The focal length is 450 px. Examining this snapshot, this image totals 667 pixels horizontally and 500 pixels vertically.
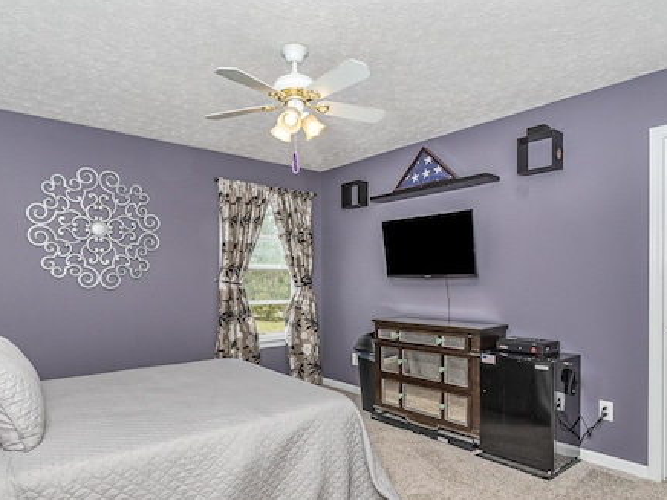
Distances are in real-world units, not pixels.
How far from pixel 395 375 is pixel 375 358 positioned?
9.9 inches

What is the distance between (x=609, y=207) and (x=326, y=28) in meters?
2.17

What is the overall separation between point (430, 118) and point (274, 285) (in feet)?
7.98

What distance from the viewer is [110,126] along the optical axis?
3.75 meters

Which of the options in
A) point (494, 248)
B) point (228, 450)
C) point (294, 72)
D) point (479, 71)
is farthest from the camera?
point (494, 248)

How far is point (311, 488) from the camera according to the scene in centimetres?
210

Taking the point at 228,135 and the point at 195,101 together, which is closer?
the point at 195,101

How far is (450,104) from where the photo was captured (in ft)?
10.8

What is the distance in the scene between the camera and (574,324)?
3127 millimetres

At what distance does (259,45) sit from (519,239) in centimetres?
234

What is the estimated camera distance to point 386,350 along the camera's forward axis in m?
3.91

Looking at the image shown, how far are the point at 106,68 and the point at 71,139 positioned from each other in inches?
49.9

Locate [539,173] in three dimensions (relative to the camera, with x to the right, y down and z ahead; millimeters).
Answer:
(1528, -561, 3342)

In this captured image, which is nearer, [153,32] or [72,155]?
[153,32]

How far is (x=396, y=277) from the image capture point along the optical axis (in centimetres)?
433

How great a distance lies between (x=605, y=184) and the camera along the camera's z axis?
9.87 feet

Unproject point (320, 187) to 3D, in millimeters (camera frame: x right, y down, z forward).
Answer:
(-153, -730, 5305)

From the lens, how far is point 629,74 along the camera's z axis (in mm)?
2828

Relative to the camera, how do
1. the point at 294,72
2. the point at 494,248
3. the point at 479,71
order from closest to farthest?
the point at 294,72 → the point at 479,71 → the point at 494,248

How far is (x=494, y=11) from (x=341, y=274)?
3254 millimetres

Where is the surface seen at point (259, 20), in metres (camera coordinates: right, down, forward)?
(-0.35, -1.09, 2.19)

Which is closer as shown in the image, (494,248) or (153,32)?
(153,32)

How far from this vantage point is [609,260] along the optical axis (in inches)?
117
